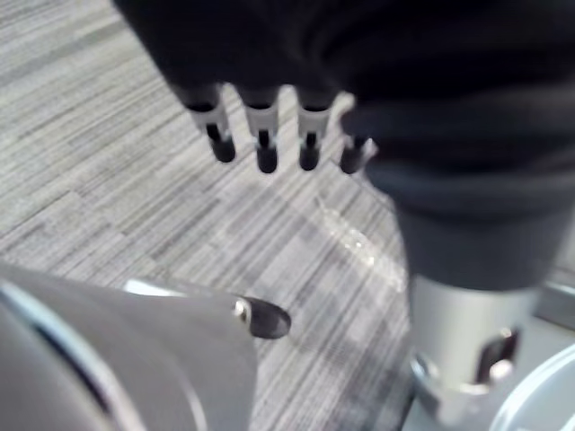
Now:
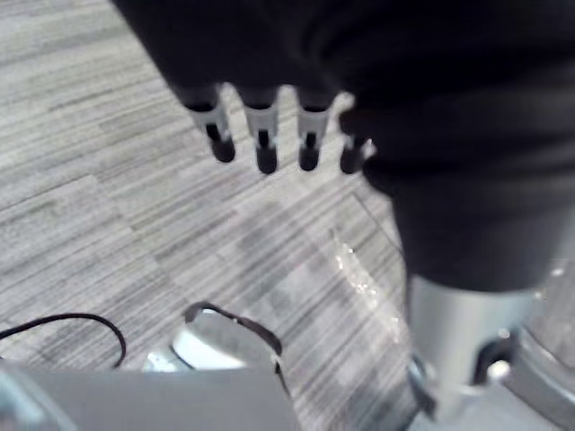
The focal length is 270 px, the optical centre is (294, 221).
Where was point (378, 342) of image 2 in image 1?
[382, 295]
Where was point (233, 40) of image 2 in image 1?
on the gripper
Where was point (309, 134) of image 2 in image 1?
on the gripper
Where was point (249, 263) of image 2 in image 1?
[242, 245]
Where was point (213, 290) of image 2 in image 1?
[213, 277]
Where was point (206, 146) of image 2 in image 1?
[177, 143]
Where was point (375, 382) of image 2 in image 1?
[387, 332]
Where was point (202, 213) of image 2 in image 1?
[187, 207]
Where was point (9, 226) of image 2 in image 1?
[6, 255]
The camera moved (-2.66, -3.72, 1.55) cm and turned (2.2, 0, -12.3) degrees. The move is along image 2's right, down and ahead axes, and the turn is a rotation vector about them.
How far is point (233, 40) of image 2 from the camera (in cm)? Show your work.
Same point in image 1: it moves with the camera, so can't triangulate
Estimated depth ≈ 7.3 cm
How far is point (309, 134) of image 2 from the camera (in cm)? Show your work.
Same point in image 1: it moves with the camera, so can't triangulate
Estimated depth ≈ 15.1 cm
